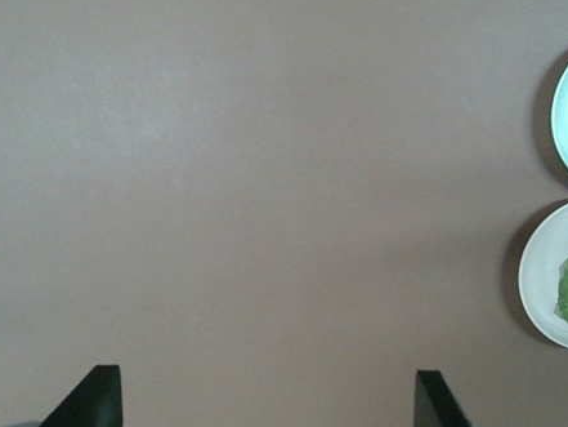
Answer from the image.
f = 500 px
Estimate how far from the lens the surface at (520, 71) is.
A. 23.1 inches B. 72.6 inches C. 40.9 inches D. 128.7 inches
A

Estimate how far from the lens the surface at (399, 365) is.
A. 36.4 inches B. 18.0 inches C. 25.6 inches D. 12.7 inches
C

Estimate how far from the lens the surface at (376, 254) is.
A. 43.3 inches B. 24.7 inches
B

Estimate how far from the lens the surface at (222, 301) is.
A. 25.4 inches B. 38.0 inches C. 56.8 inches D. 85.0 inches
A

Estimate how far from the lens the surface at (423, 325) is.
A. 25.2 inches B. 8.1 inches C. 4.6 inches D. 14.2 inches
A

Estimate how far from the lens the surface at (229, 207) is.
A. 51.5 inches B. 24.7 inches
B

